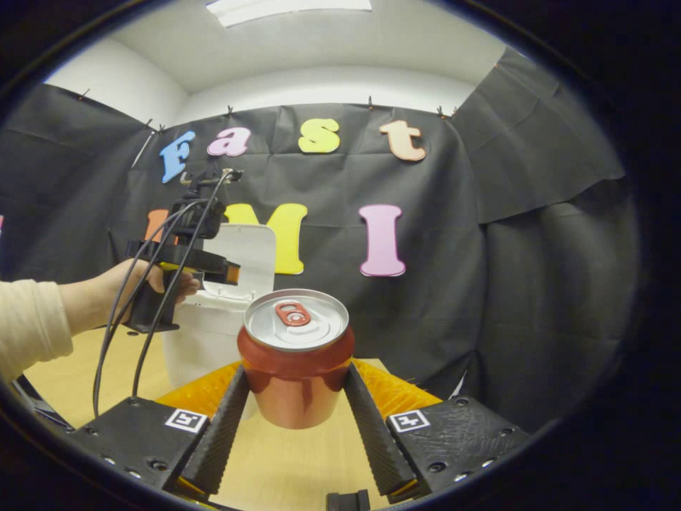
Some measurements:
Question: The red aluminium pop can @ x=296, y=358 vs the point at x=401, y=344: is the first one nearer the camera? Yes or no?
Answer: yes

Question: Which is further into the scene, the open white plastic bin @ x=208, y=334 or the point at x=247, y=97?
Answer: the point at x=247, y=97

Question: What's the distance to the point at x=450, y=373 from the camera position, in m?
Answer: roughly 0.738 m

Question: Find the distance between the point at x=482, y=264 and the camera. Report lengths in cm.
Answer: roughly 77.5 cm

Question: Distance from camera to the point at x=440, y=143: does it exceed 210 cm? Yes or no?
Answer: no

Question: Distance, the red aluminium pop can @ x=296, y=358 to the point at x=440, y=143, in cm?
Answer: roughly 111.3 cm

